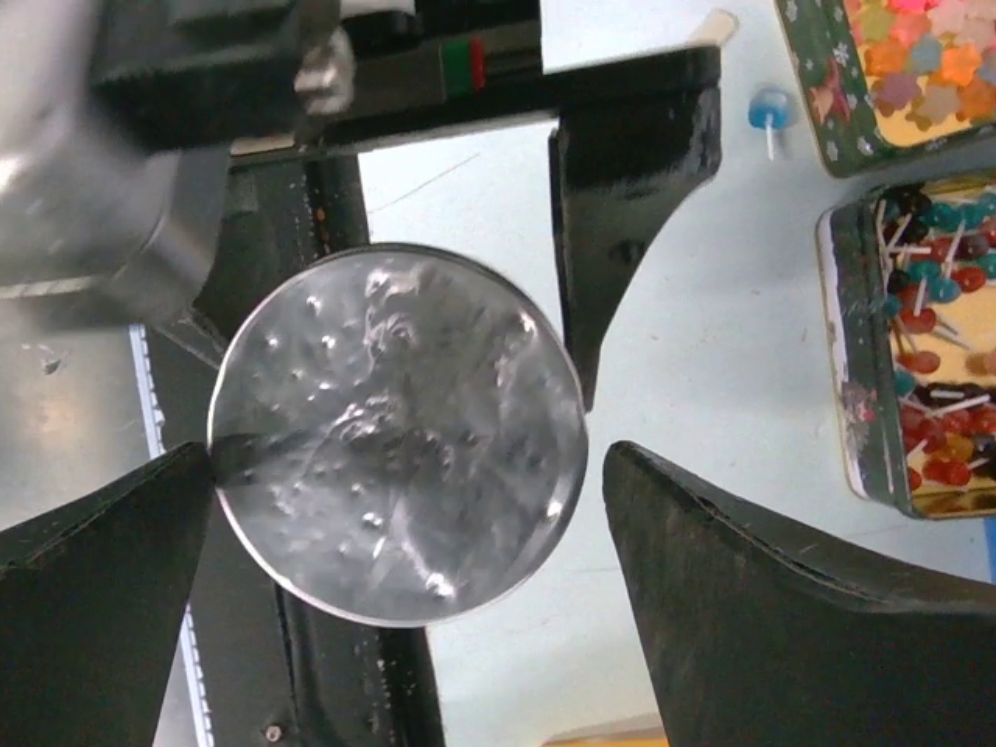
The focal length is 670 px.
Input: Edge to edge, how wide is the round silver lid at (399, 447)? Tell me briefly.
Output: The round silver lid at (399, 447) is roughly 0.082 metres across.
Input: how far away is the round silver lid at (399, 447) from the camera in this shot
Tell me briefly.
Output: The range from the camera to the round silver lid at (399, 447) is 0.144 metres.
